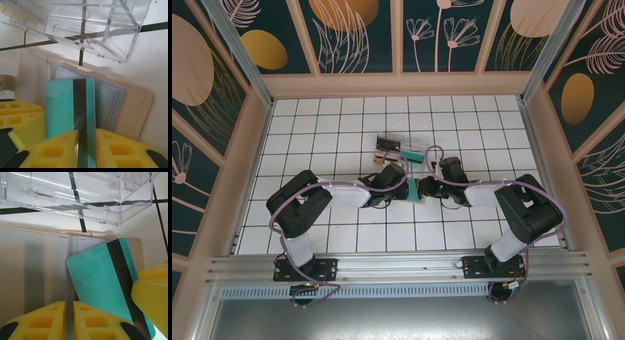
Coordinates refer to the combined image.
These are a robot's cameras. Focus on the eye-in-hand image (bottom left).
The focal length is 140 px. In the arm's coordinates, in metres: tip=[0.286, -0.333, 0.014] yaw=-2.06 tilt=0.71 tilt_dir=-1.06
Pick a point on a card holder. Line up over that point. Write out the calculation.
Card holder: pixel (1, 277)
Going straight down, the gripper lands at: (68, 306)
Gap right in the picture ≈ -0.043 m
Gap up in the picture ≈ 0.020 m
Picture right, in the arm's axes = (cos(yaw), sin(yaw)) = (cos(-2.06), sin(-2.06)) = (-0.470, -0.883)
Picture up, in the arm's axes = (-sin(yaw), cos(yaw)) = (0.883, -0.470)
Move = gap right × picture right + gap up × picture up = -0.043 × (-0.470, -0.883) + 0.020 × (0.883, -0.470) = (0.038, 0.029) m
Goal = tip + move = (0.286, -0.333) + (0.038, 0.029) = (0.324, -0.304) m
Distance to move = √(0.038² + 0.029²) = 0.048 m
Lined up to begin with (within 0.02 m)? 0.048 ≥ 0.02, so no
